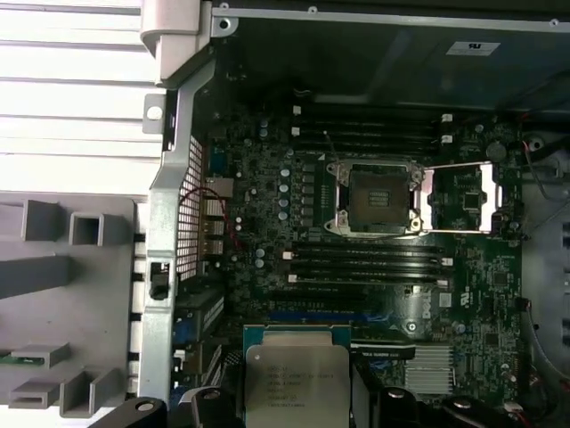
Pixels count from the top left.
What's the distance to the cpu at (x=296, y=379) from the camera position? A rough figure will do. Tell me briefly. Roughly 138 millimetres.
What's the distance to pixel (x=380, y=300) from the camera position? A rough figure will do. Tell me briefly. 335 millimetres or so.
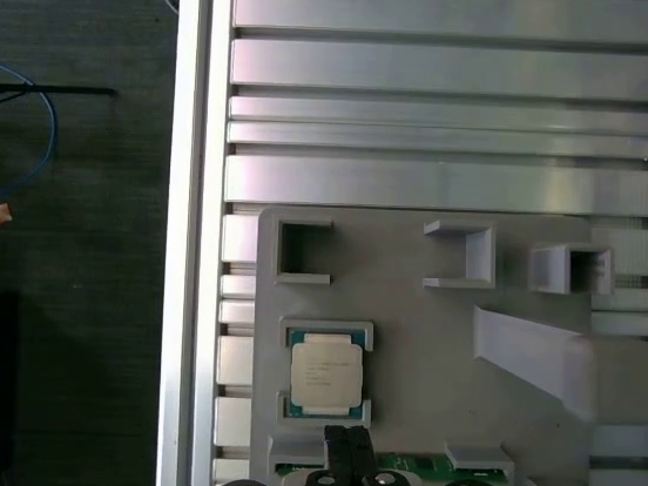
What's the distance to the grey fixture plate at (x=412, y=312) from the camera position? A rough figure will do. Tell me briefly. Roughly 297 millimetres.
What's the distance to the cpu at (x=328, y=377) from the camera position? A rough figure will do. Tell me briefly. 281 millimetres or so.
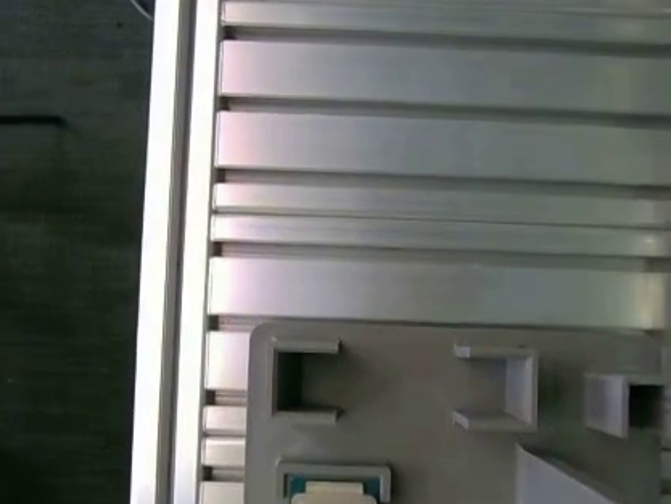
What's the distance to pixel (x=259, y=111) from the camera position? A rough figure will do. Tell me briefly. Roughly 359 millimetres.
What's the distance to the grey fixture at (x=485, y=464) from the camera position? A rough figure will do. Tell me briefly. 321 millimetres or so.
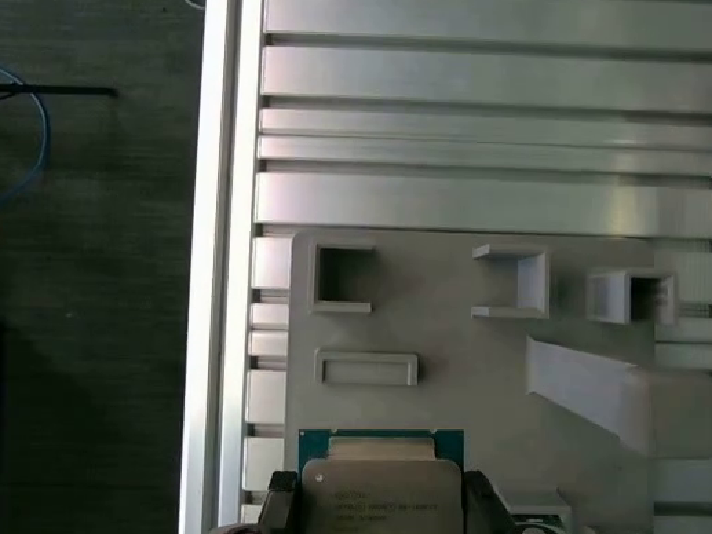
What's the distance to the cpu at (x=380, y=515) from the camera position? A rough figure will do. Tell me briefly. Roughly 136 millimetres.
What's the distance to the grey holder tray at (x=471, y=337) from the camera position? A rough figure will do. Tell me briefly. 321 millimetres or so.
